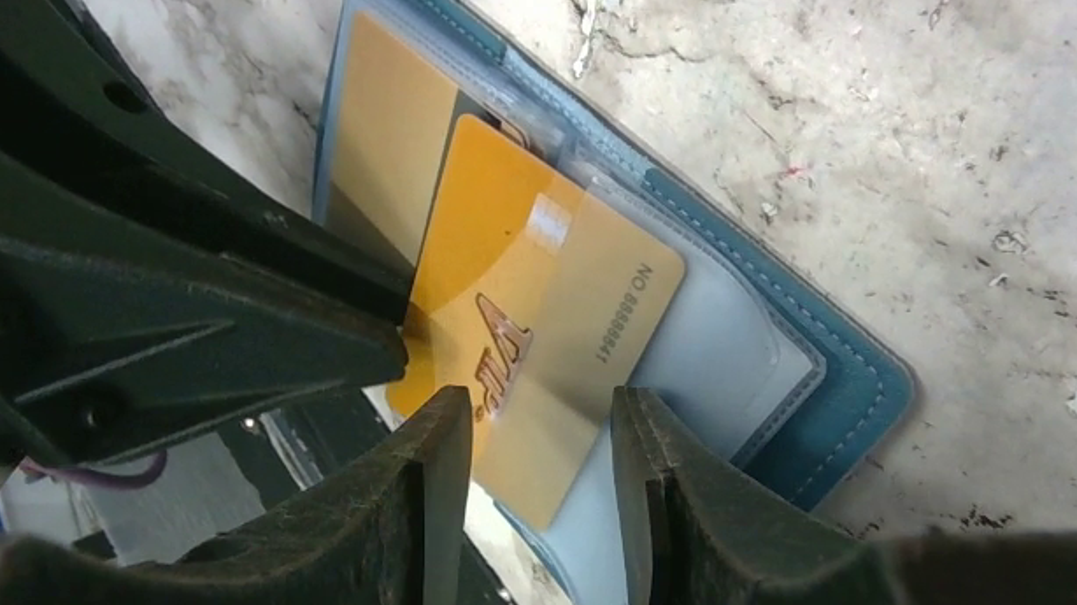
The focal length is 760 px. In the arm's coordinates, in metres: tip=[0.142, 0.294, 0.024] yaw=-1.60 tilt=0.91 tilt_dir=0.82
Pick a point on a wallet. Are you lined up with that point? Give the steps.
Wallet: at (790, 390)
Where the gripper would land, going straight down: (586, 382)
Offset right in the image ≈ 0.044 m
Offset up in the image ≈ 0.011 m
Image right, in the arm's axes = (cos(yaw), sin(yaw)) = (cos(-1.60), sin(-1.60)) = (-0.029, -1.000)
Image up, in the arm's axes = (-sin(yaw), cos(yaw)) = (1.000, -0.029)
Move = offset right × image right + offset up × image up = 0.044 × (-0.029, -1.000) + 0.011 × (1.000, -0.029) = (0.010, -0.044) m
Target = tip + move = (0.142, 0.294) + (0.010, -0.044) = (0.152, 0.250) m
Length of the move = √(0.010² + (-0.044)²) = 0.045 m
Lined up (within 0.02 m)? 0.045 ≥ 0.02, so no
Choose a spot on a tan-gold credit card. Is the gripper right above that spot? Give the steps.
Tan-gold credit card: at (546, 283)
Where the gripper would land, going straight down: (586, 382)
Offset right in the image ≈ -0.008 m
Offset up in the image ≈ 0.021 m
Image right, in the arm's axes = (cos(yaw), sin(yaw)) = (cos(-1.60), sin(-1.60)) = (-0.029, -1.000)
Image up, in the arm's axes = (-sin(yaw), cos(yaw)) = (1.000, -0.029)
Move = offset right × image right + offset up × image up = -0.008 × (-0.029, -1.000) + 0.021 × (1.000, -0.029) = (0.021, 0.007) m
Target = tip + move = (0.142, 0.294) + (0.021, 0.007) = (0.163, 0.301) m
Length of the move = √(0.021² + 0.007²) = 0.022 m
Lined up (within 0.02 m)? 0.022 ≥ 0.02, so no
